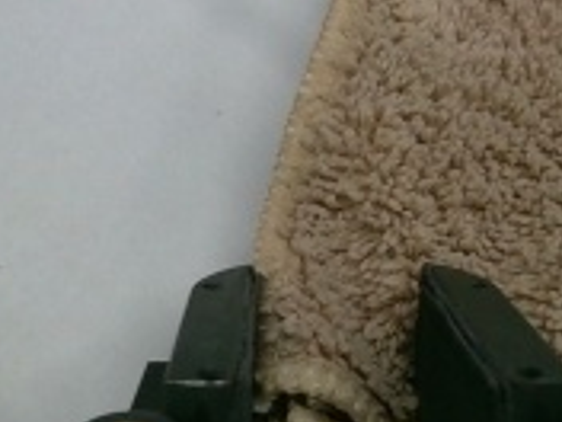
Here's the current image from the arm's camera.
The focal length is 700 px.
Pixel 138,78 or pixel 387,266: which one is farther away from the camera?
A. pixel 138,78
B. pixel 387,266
A
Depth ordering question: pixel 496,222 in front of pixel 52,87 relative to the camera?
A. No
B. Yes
B
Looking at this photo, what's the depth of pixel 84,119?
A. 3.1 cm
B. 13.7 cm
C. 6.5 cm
B
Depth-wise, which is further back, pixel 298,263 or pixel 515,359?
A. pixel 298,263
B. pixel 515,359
A
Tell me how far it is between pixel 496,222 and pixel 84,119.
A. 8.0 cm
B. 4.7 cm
A
